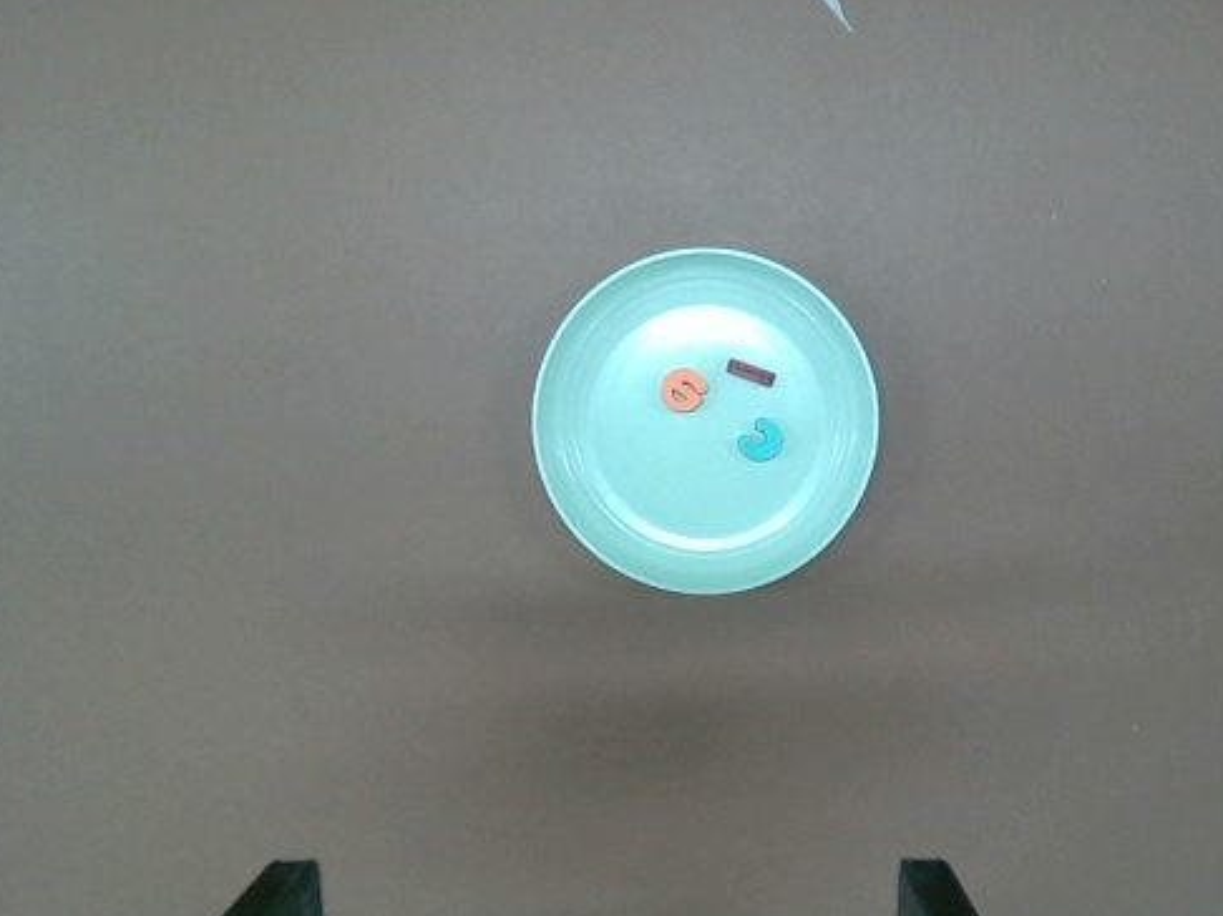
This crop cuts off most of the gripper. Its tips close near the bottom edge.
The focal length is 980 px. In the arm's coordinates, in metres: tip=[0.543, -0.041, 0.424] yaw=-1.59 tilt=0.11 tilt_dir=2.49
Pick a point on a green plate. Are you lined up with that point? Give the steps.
Green plate: pixel (617, 502)
Where the gripper would land: (702, 491)
Gap right in the picture ≈ -0.051 m
Gap up in the picture ≈ -0.005 m
Picture right, in the arm's axes = (cos(yaw), sin(yaw)) = (cos(-1.59), sin(-1.59)) = (-0.019, -1.000)
Picture up, in the arm's axes = (-sin(yaw), cos(yaw)) = (1.000, -0.019)
Move = gap right · picture right + gap up · picture up = -0.051 · (-0.019, -1.000) + (-0.005) · (1.000, -0.019) = (-0.004, 0.051) m
Goal = tip + move = (0.543, -0.041) + (-0.004, 0.051) = (0.539, 0.010) m
Distance to move = √((-0.004)² + 0.051²) = 0.051 m
Lined up (within 0.02 m)? 0.051 ≥ 0.02, so no
